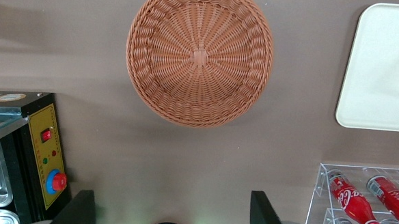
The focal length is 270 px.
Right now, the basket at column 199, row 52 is 44.0 centimeters from the gripper tips.
